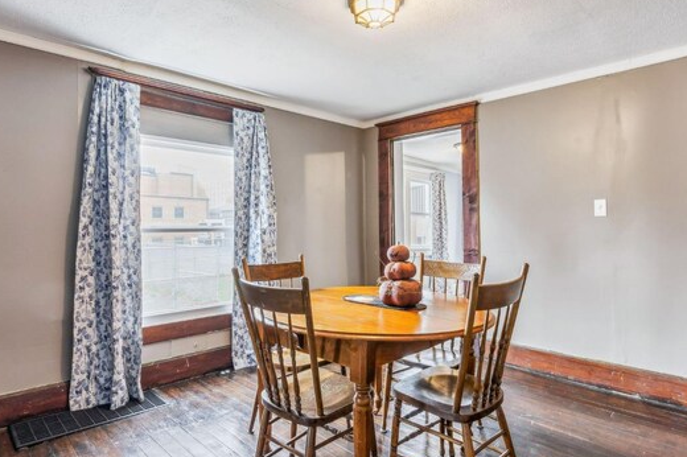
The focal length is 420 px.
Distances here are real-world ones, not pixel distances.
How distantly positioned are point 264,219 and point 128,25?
5.54 ft

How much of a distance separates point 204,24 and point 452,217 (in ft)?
18.2

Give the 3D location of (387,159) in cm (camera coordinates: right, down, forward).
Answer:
(47, -74, 454)

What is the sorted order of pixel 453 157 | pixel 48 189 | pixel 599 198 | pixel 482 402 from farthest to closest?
pixel 453 157 → pixel 599 198 → pixel 48 189 → pixel 482 402

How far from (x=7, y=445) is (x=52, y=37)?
2.39 m

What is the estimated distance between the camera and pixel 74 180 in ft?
9.07

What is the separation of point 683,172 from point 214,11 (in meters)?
3.13

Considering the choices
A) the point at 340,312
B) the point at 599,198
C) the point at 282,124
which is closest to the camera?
the point at 340,312

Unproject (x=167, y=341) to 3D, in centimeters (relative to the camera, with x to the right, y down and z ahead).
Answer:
(-136, 87, 319)

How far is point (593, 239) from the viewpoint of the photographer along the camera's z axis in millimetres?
3197

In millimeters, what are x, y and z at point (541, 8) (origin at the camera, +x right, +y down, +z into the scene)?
(1071, -1192, 2323)

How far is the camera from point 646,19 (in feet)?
8.05

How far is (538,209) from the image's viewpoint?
11.4 ft

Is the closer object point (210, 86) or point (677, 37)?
point (677, 37)

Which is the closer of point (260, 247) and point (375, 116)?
point (260, 247)

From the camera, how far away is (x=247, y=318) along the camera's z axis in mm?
1694

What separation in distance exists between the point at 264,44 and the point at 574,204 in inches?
102

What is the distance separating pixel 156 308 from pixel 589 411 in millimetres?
3127

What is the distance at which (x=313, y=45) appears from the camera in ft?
9.01

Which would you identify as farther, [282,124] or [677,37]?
[282,124]

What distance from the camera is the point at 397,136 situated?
4.47 m

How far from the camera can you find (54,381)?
2652mm

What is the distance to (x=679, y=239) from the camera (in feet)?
9.31
